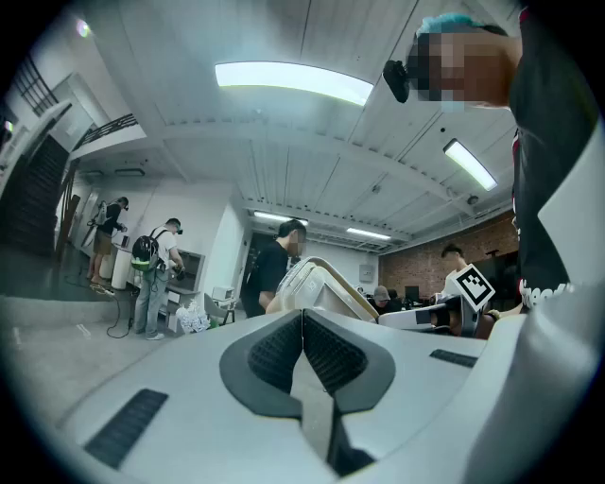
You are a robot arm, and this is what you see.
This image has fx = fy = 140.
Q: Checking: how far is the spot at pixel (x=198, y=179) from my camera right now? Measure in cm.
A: 259 centimetres
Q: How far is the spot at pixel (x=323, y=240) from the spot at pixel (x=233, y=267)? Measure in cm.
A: 305 centimetres
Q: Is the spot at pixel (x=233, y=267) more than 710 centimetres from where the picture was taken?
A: no
